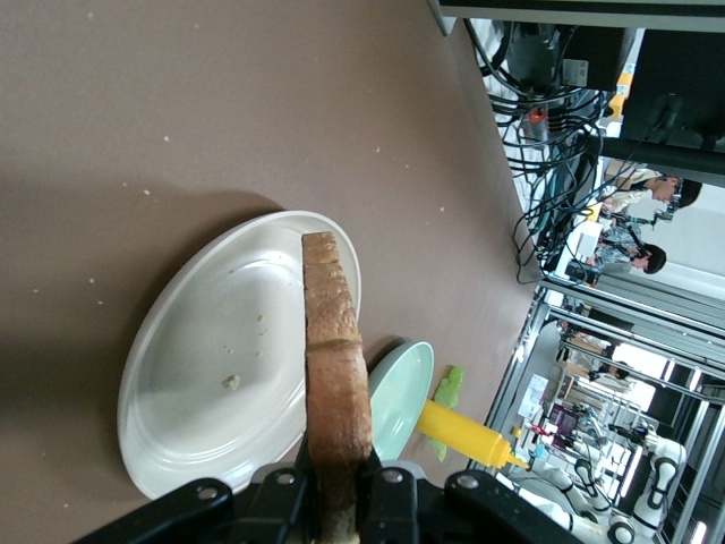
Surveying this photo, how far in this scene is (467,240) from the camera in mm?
628

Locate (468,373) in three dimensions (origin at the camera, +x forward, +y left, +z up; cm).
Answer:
(93.5, -21.7, -20.6)

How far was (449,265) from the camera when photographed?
596 millimetres

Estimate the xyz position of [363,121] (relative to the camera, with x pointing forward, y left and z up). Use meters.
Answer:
(0.325, 0.003, 0.115)

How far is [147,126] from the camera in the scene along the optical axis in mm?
192

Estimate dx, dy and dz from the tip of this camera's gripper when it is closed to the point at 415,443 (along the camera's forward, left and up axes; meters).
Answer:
(0.585, -0.093, -0.223)

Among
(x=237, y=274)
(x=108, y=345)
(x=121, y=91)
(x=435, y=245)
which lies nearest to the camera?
(x=121, y=91)

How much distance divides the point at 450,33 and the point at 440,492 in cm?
39.7

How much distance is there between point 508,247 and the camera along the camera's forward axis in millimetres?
863

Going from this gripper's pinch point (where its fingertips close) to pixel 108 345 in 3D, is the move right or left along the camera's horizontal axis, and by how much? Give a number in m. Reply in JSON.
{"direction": "left", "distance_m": 0.114}

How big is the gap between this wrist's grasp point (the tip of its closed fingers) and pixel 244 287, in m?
0.128

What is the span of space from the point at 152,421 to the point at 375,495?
0.572 ft

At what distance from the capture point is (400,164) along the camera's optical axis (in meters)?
0.393

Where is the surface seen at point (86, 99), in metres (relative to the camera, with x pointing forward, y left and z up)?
(0.169, 0.109, 0.069)

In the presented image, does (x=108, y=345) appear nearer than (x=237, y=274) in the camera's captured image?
Yes

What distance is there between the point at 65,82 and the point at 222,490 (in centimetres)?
15.5

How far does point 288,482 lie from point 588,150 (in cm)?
96.4

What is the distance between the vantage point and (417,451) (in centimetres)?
77.6

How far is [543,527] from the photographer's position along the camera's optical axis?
0.308 feet

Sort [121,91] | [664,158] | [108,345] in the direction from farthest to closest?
[664,158] > [108,345] > [121,91]

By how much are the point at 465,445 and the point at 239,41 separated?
0.561m

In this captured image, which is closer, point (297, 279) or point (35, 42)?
point (35, 42)

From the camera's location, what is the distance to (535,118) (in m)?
0.677

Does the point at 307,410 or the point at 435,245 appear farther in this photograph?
the point at 435,245

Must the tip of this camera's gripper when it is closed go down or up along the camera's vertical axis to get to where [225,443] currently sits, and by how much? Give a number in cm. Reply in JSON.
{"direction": "down", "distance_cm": 5.0}

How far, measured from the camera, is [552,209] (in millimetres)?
945

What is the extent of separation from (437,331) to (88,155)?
54.1 cm
